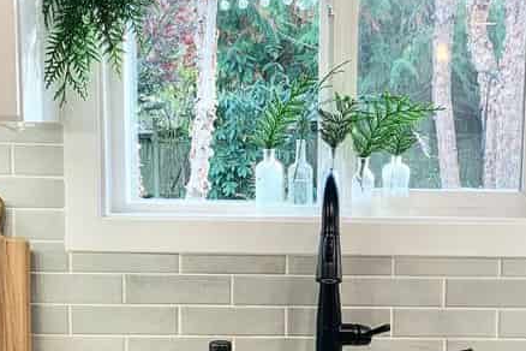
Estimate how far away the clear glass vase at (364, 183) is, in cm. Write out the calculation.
Opposite edges: (366, 156), (361, 206)
Real span ≈ 10.3 cm
Span in pixels = √((366 − 361)² + (206 − 156)²) = 50 px
Focal length ≈ 1060 px
Depth = focal length × real span ÷ span in pixels = 1060 × 10.3 ÷ 50 = 218.4 cm
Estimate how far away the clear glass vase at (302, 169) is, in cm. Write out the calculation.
Opposite edges: (301, 140), (301, 206)
Real span ≈ 13.6 cm
Span in pixels = 206 − 140 = 66 px
Depth = focal length × real span ÷ span in pixels = 1060 × 13.6 ÷ 66 = 218.4 cm
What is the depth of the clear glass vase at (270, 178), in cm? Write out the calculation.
Opposite edges: (271, 149), (270, 207)
Real span ≈ 11.8 cm
Span in pixels = √((271 − 270)² + (207 − 149)²) = 58 px
Depth = focal length × real span ÷ span in pixels = 1060 × 11.8 ÷ 58 = 215.7 cm
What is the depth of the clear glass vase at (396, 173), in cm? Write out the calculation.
Opposite edges: (396, 155), (396, 195)
Real span ≈ 8.2 cm
Span in pixels = 195 − 155 = 40 px
Depth = focal length × real span ÷ span in pixels = 1060 × 8.2 ÷ 40 = 217.3 cm
